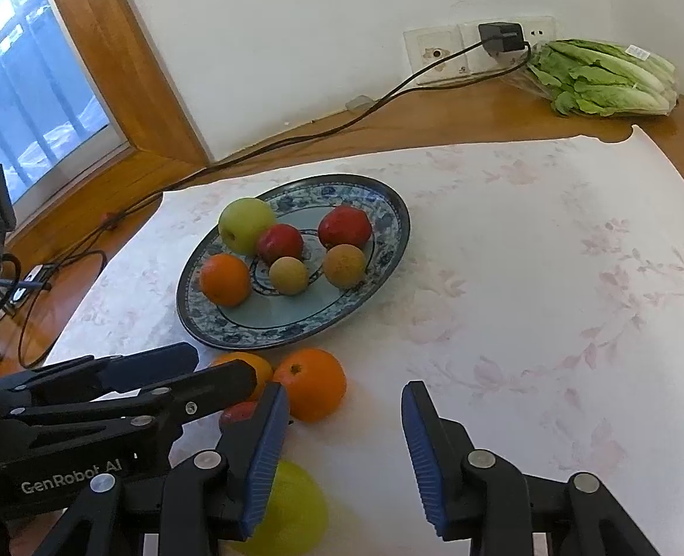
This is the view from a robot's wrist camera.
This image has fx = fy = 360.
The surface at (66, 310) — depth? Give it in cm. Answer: 36.4 cm
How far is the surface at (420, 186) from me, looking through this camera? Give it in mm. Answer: 285 mm
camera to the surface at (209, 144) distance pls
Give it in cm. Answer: 49.5 cm
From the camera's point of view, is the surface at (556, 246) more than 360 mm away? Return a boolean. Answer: false
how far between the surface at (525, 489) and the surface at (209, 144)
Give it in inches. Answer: 21.8 in
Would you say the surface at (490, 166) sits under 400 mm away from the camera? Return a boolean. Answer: true
